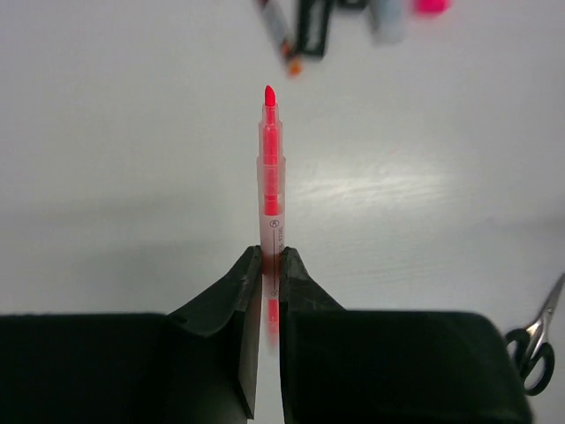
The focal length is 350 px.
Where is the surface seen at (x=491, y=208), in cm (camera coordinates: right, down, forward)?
(18.5, -0.7, 30.6)

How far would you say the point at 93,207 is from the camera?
265 mm

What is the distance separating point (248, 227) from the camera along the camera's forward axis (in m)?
0.280

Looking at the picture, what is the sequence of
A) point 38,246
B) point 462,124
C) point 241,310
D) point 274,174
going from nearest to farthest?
point 241,310 < point 274,174 < point 38,246 < point 462,124

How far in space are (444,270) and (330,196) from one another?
0.399ft

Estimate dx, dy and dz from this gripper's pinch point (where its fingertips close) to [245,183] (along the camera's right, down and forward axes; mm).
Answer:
(-26, -43, 130)

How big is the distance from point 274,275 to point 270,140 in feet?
0.195

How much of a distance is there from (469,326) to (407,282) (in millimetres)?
282

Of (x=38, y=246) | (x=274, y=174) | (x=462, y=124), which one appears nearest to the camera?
(x=274, y=174)

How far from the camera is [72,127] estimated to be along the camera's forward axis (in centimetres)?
26.2

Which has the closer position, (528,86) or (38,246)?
(38,246)

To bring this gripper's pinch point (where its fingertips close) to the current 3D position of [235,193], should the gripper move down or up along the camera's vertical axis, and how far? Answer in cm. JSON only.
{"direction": "up", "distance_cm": 3.5}

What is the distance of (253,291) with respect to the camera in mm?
104

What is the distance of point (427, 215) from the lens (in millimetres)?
299

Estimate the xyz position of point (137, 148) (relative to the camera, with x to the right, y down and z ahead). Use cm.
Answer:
(-11.5, -5.3, 26.8)

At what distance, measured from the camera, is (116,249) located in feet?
0.878

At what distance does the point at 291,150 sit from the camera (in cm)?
28.3

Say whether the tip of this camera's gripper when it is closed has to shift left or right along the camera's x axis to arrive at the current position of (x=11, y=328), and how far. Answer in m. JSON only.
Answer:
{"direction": "left", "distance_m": 0.021}

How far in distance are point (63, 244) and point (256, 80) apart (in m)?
0.198

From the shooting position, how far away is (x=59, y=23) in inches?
10.21

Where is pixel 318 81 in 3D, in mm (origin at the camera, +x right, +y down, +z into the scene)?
(28, -111, 285)

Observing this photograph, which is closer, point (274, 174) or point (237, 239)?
point (274, 174)

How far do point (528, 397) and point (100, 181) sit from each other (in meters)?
0.415

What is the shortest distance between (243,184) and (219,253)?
0.192 feet

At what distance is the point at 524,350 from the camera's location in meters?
0.309

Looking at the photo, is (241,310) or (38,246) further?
(38,246)

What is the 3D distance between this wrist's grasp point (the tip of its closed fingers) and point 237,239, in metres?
0.133
